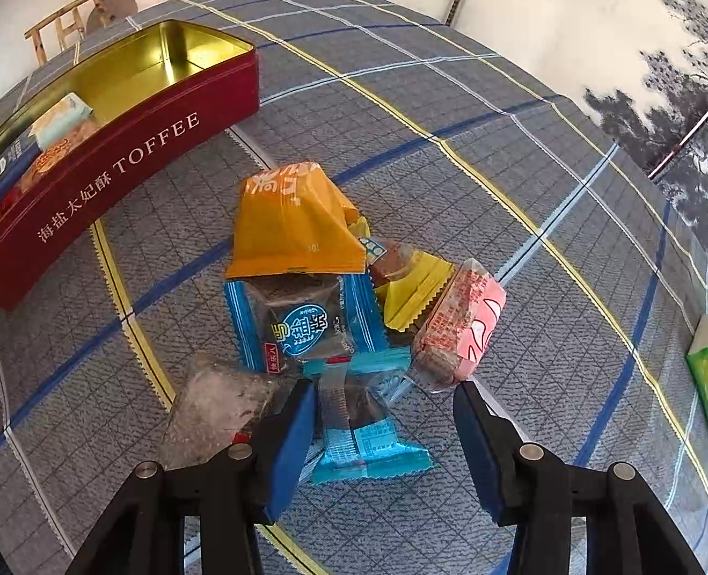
Operator: Less than 4.6 in from the camera: is that where the point at 267,481 is?
Robot: Yes
Operator: For this image, determine the depth of the point at 657,321.
Robot: 7.0 in
Operator: Range to the point at 334,351?
Robot: 5.1 in
Operator: Under 17 in from the camera, the point at 651,300?
Robot: Yes
Operator: Any idea how far the point at 651,300 is from the point at 218,370?
Robot: 11.7 in
